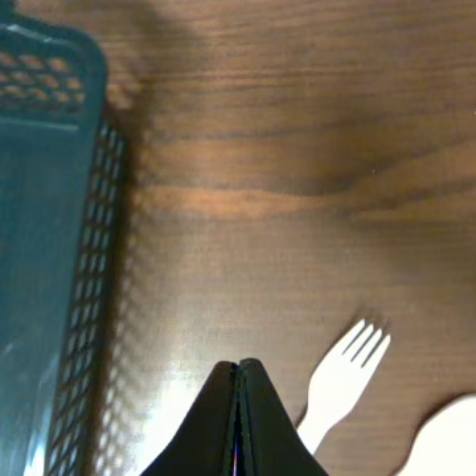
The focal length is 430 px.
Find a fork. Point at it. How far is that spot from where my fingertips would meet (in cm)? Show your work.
Where the fingertips would meet: at (234, 393), depth ~ 9.5 cm
Fork: at (347, 368), depth ~ 23.3 cm
Forward = object depth - fingertip depth = 23.3 - 9.5 = 13.8 cm
Right of the fingertips ~ 6.1 cm
Down from the fingertips ~ 3.7 cm
Distance = sqrt(forward**2 + right**2 + down**2) = sqrt(13.8**2 + 6.1**2 + 3.7**2) = 15.5 cm
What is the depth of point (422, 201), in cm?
23.8
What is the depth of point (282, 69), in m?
0.25
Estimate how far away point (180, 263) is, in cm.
24.3
